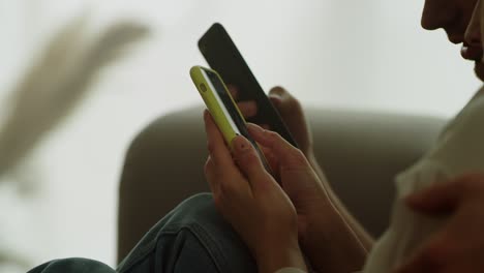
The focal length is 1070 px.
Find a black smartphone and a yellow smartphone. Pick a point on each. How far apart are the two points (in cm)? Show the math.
Black smartphone: at (240, 77), depth ≈ 113.2 cm
Yellow smartphone: at (222, 108), depth ≈ 105.1 cm
Offset in the image plane ≈ 3.9 cm
Depth offset = 113.2 - 105.1 = 8.1 cm
Distance = sqrt(offset in the image plane^2 + depth offset^2) = sqrt(3.9^2 + 8.1^2) = 9.0 cm
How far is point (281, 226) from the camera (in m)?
0.992
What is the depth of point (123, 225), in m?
1.358
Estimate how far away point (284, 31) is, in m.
1.527
